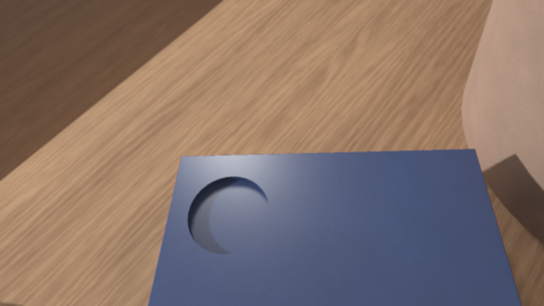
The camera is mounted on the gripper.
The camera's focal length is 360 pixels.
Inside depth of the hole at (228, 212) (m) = 0.004
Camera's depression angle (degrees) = 56
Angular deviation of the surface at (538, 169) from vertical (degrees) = 4
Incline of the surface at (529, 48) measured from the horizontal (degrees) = 87
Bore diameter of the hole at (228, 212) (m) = 0.035
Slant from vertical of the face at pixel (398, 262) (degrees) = 90
